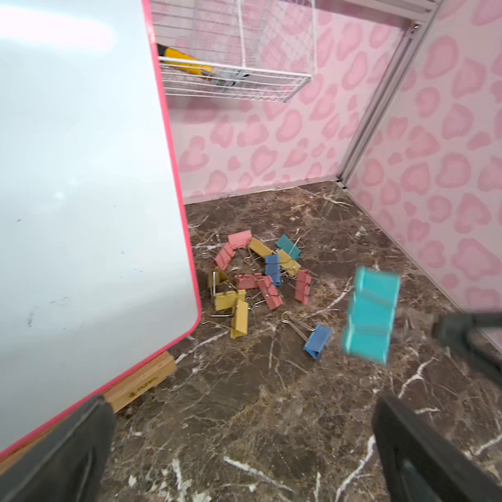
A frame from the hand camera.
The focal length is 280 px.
Q: Quick one: is the wooden stand located at (156,370) leftward of the tool tip?
A: yes
Q: Tell me the along-axis distance from the gripper's tips to the wooden stand located at (156,370).
A: 162 mm
